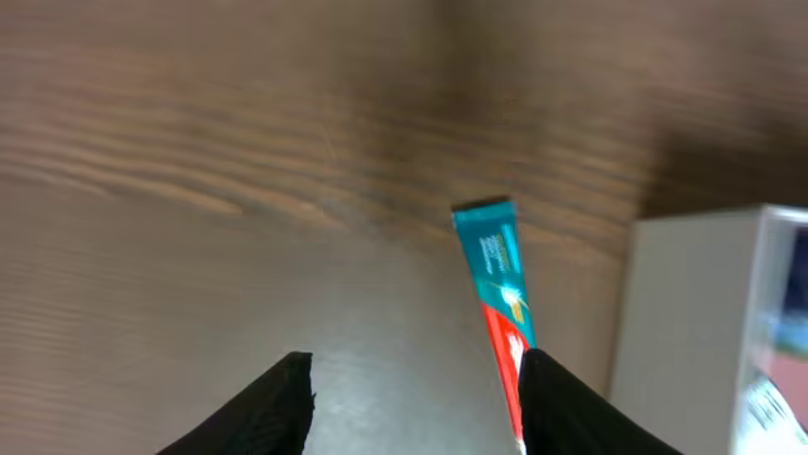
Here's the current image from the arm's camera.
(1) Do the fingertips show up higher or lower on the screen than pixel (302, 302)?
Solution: Lower.
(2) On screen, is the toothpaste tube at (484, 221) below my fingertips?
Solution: No.
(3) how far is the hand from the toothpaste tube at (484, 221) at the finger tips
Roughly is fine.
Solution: Roughly 14 cm.
